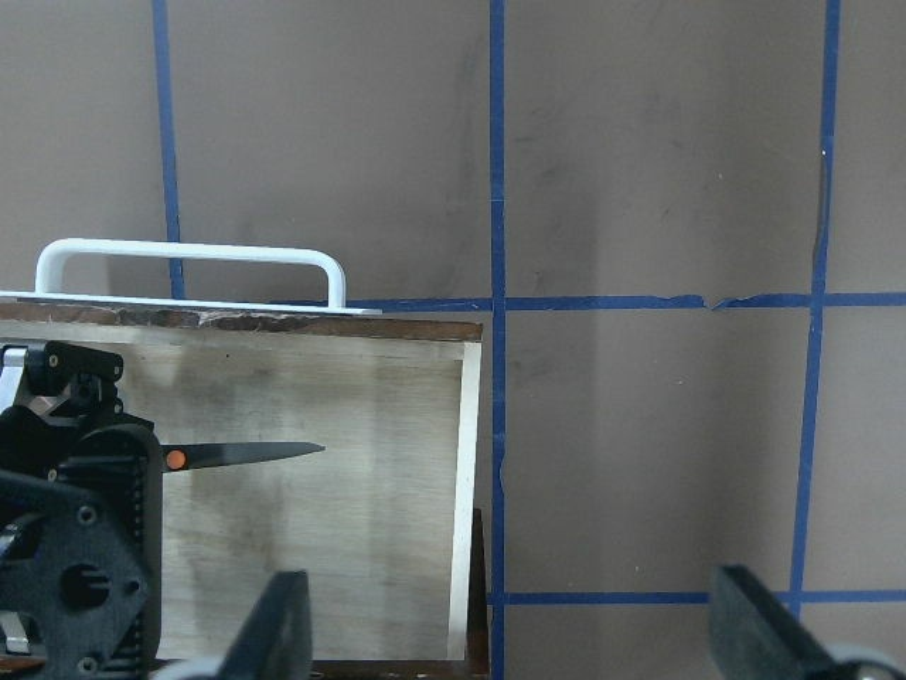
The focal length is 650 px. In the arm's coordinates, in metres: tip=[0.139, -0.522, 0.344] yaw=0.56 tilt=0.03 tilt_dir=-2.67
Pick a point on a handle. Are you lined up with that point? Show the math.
Handle: at (48, 272)
Going straight down, the gripper lands at: (488, 375)
Offset right in the image: about -0.233 m
Offset up in the image: about 0.080 m
Image right, in the arm's axes = (cos(yaw), sin(yaw)) = (cos(0.56), sin(0.56)) = (0.847, 0.531)
Image up, in the arm's axes = (-sin(yaw), cos(yaw)) = (-0.531, 0.847)
Move = offset right * image right + offset up * image up = -0.233 * (0.847, 0.531) + 0.080 * (-0.531, 0.847) = (-0.240, -0.056) m
Target = tip + move = (0.139, -0.522) + (-0.240, -0.056) = (-0.101, -0.578) m
Distance to move = sqrt((-0.240)^2 + (-0.056)^2) = 0.246 m
Lined up (within 0.02 m)? 0.246 >= 0.02, so no
